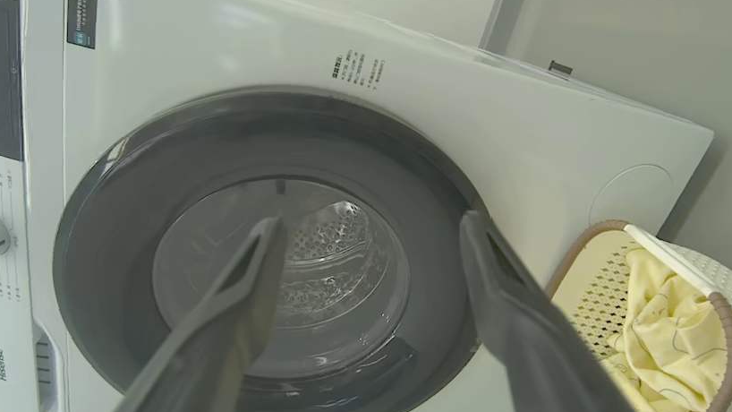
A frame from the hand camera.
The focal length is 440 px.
**how far apart pixel (233, 184) and the door near (108, 254)**
Approximately 5.7 inches.

**Looking at this photo, what's the depth of the door near (108, 254)?**
Approximately 17.7 inches.

**Give an estimate of the distance between pixel (495, 98) and pixel (80, 296).**
Approximately 18.2 inches.

**Which is nearest the camera out of pixel (605, 35) and pixel (229, 75)?**
Pixel (229, 75).

**Quick one: pixel (133, 304) or pixel (495, 98), which is farther out from the camera?**
Pixel (133, 304).

